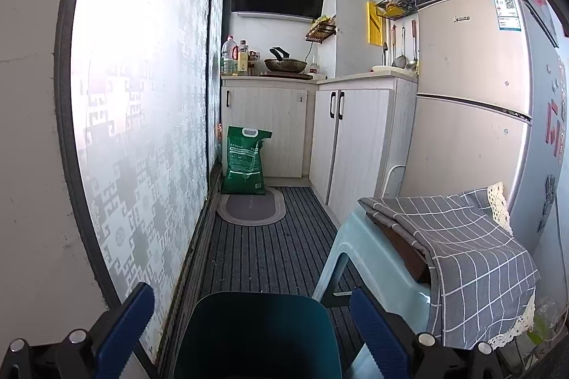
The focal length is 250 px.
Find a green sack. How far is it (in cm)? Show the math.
Pixel: (244, 178)
Edge pixels: (243, 193), (250, 128)
Size in the image = √((250 - 243)² + (193 - 128)²) = 65 px
Actual size ≈ 41.3 cm
Distance = focal length · actual size / size in the image = 250 · 41.3 / 65 = 158.8 cm
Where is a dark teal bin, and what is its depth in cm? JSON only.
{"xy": [273, 336], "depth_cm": 44.6}
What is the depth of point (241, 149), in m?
1.448
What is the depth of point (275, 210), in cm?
133.6
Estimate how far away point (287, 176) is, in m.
1.625
